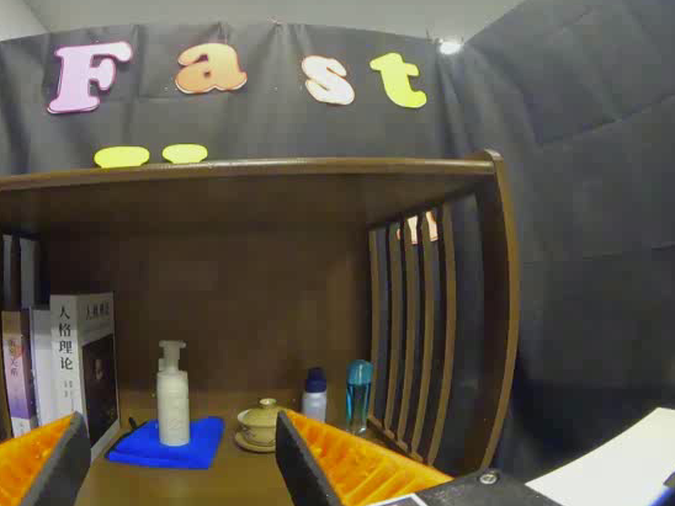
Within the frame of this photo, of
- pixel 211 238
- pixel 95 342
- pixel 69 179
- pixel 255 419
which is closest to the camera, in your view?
pixel 69 179

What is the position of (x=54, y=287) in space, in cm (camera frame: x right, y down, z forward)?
(-44.2, 6.8, 52.5)

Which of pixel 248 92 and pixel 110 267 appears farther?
pixel 248 92

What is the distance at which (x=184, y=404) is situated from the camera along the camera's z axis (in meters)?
0.48

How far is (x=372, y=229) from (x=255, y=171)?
38.0 cm

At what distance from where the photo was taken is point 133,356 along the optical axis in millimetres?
554

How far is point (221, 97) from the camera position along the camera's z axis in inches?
47.20

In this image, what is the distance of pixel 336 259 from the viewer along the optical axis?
25.96 inches

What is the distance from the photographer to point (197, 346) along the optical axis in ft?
1.93

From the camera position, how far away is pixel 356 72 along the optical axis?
142.1 centimetres

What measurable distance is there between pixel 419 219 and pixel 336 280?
0.717ft

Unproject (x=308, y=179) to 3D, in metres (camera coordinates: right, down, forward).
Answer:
(-0.020, -0.064, 0.307)

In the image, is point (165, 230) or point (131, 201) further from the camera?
point (165, 230)

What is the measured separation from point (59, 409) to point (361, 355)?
0.47 metres

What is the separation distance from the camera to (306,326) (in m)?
0.64

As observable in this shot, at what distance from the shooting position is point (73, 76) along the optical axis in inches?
39.93

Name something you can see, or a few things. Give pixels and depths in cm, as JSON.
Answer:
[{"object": "upright book", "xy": [83, 356], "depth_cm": 39.5}]

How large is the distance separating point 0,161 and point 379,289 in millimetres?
1109
